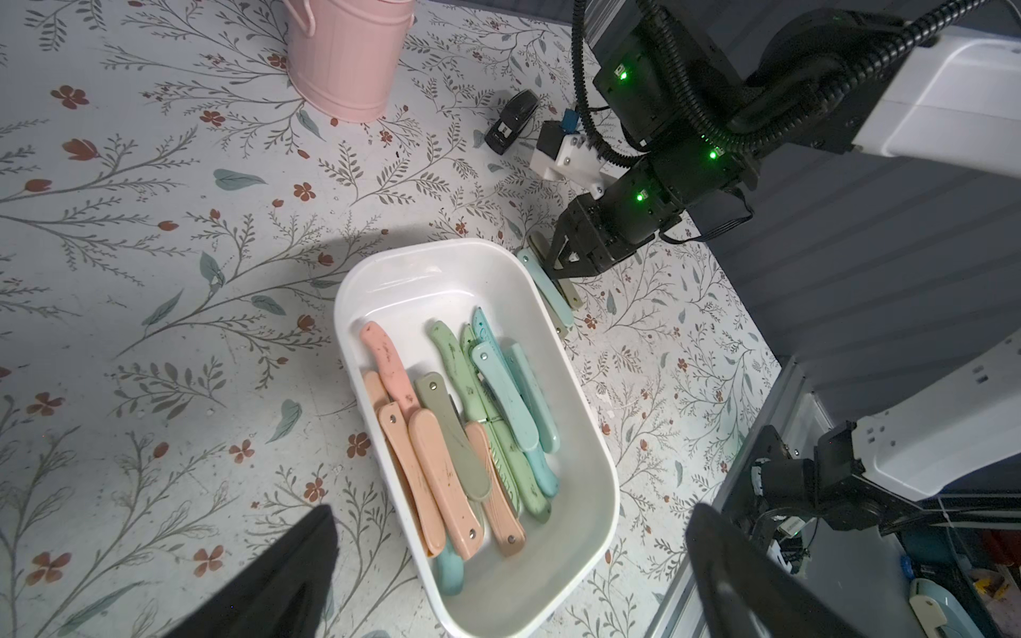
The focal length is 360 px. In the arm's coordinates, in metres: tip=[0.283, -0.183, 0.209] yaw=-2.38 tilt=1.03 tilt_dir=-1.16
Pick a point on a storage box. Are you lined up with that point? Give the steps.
Storage box: pixel (420, 251)
Going straight down, the gripper lands at: (367, 514)
Error right in the image: about -0.001 m
Error up in the image: about 0.168 m
Image right, in the arm's axes = (cos(yaw), sin(yaw)) = (cos(-2.38), sin(-2.38)) = (-0.724, -0.690)
Image up, in the arm's axes = (-sin(yaw), cos(yaw)) = (0.690, -0.724)
Move = error right * image right + error up * image up = -0.001 * (-0.724, -0.690) + 0.168 * (0.690, -0.724) = (0.117, -0.121) m
New position = tip + move = (0.283, -0.183) + (0.117, -0.121) = (0.400, -0.304) m
Length of the move = sqrt(0.117^2 + (-0.121)^2) = 0.168 m
Lined up (within 0.02 m)? 0.168 >= 0.02, so no
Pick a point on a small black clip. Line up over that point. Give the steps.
Small black clip: pixel (511, 121)
Going straight down, the gripper lands at: (367, 514)
Error right in the image: about 0.088 m
Error up in the image: about 0.389 m
Image right, in the arm's axes = (cos(yaw), sin(yaw)) = (cos(-2.38), sin(-2.38)) = (-0.724, -0.690)
Image up, in the arm's axes = (-sin(yaw), cos(yaw)) = (0.690, -0.724)
Move = error right * image right + error up * image up = 0.088 * (-0.724, -0.690) + 0.389 * (0.690, -0.724) = (0.205, -0.342) m
New position = tip + move = (0.283, -0.183) + (0.205, -0.342) = (0.488, -0.525) m
Length of the move = sqrt(0.205^2 + (-0.342)^2) = 0.399 m
Lined up already (within 0.02 m)? 0.399 >= 0.02, so no
